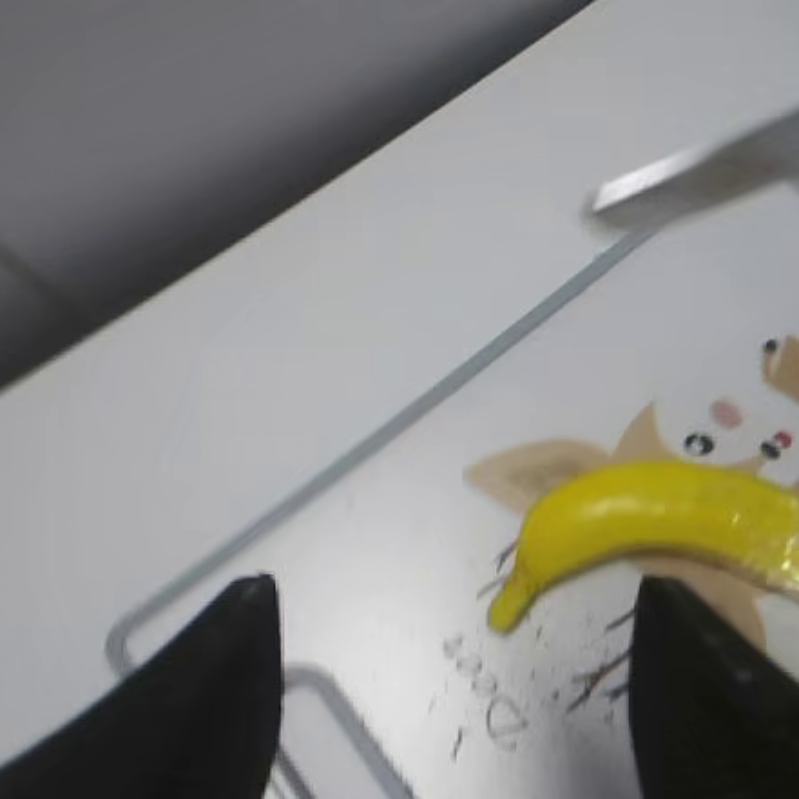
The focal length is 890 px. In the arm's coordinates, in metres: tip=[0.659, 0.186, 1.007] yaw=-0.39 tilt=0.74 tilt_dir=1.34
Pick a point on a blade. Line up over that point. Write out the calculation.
Blade: pixel (796, 136)
Spot straight below the gripper: (527, 708)
Gap right in the image ≈ 0.131 m
Gap up in the image ≈ 0.256 m
Image right, in the arm's axes = (cos(yaw), sin(yaw)) = (cos(-0.39), sin(-0.39)) = (0.925, -0.380)
Image up, in the arm's axes = (-sin(yaw), cos(yaw)) = (0.380, 0.925)
Move = gap right × image right + gap up × image up = 0.131 × (0.925, -0.380) + 0.256 × (0.380, 0.925) = (0.218, 0.187) m
New position = tip + move = (0.659, 0.186) + (0.218, 0.187) = (0.877, 0.373) m
Length of the move = √(0.218² + 0.187²) = 0.287 m
Lined up before moving (within 0.02 m)? 0.287 ≥ 0.02, so no
